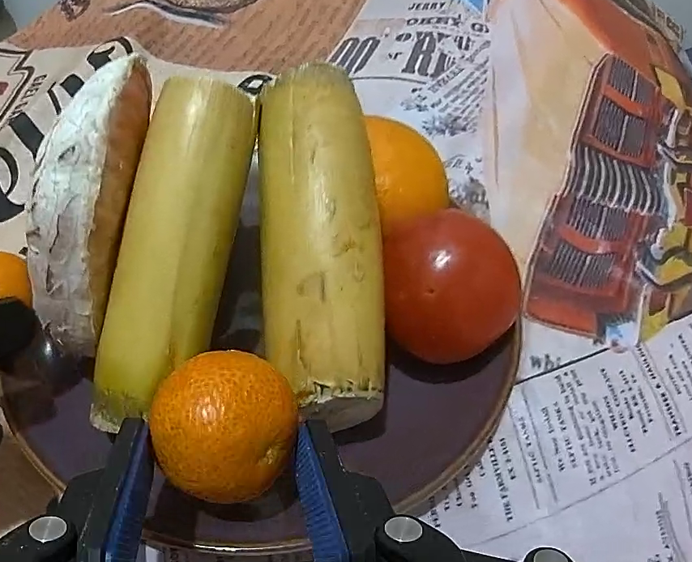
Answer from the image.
I'm trying to tell which is farther from the camera, the point at (201, 57) or the point at (484, 386).
Answer:
the point at (201, 57)
What's the camera depth reading for the point at (510, 349), in centimeters?
Answer:
16.0 cm
distance from camera to the point at (343, 219), in centimeters?
Answer:
13.7 cm
